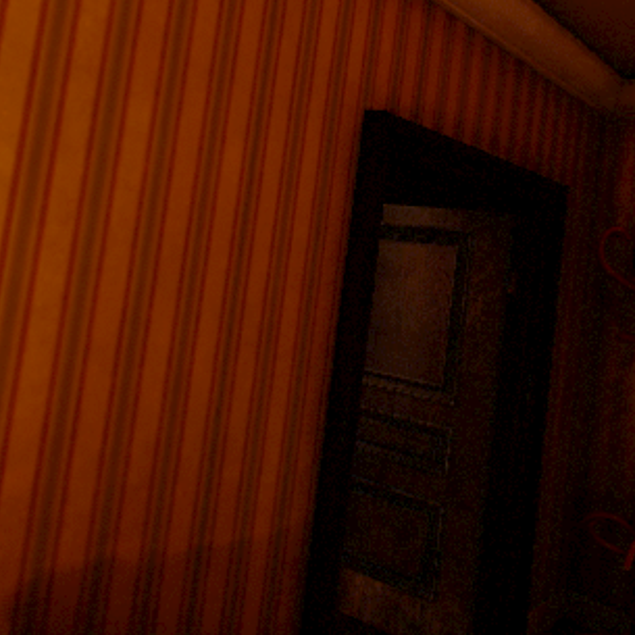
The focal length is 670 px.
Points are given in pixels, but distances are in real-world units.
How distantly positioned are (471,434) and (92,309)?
2.39 meters

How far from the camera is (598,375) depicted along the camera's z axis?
13.2 feet

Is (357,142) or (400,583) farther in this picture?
(400,583)

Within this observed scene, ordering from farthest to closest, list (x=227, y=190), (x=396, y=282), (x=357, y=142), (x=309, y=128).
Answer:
(x=396, y=282) → (x=357, y=142) → (x=309, y=128) → (x=227, y=190)

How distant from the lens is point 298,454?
2.31 m

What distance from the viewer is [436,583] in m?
3.68

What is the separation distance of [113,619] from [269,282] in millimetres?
962

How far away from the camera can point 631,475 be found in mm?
3912

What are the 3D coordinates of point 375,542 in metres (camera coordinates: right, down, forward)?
(0.33, 1.17, 3.86)

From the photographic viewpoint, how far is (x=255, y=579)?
2.25 m

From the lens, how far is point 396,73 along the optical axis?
238 cm

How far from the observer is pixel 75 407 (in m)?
1.69

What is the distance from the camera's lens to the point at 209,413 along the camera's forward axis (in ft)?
6.56

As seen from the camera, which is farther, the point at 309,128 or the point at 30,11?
the point at 309,128

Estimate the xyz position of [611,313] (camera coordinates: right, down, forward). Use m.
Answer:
(1.76, -0.05, 3.96)

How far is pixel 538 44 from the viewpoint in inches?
120

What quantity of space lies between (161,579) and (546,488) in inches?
100

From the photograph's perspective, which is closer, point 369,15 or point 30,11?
point 30,11

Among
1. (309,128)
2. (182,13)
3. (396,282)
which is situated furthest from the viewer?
(396,282)

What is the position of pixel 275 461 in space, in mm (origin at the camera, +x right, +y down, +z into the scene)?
(-127, 433, 2234)

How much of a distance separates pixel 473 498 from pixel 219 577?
5.88 feet

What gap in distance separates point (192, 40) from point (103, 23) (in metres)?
0.26

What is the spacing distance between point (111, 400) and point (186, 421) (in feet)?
0.83
